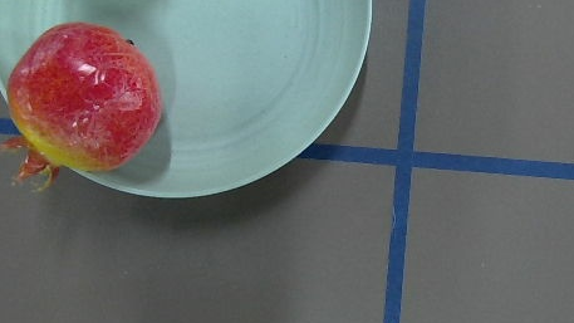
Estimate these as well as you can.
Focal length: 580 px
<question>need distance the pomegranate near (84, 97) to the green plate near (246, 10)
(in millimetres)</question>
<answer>Close to 124 mm.</answer>
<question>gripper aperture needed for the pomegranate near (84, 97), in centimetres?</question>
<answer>7.5 cm, roughly.</answer>
